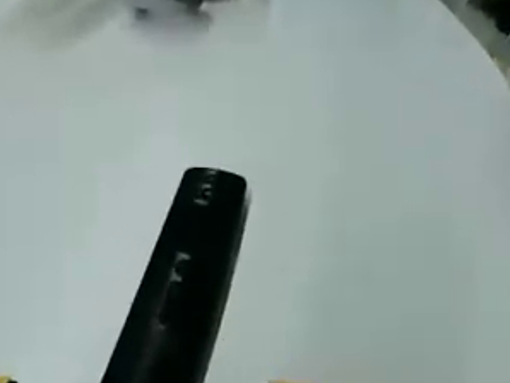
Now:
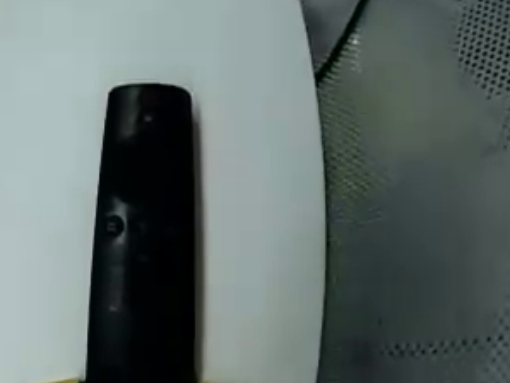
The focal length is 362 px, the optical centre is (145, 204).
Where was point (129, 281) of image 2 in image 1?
moved
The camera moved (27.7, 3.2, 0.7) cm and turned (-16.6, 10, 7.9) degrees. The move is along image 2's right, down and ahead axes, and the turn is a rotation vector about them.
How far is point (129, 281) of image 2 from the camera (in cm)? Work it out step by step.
Match in image 1: it moved, so can't triangulate
Depth by eye ≈ 11.6 cm
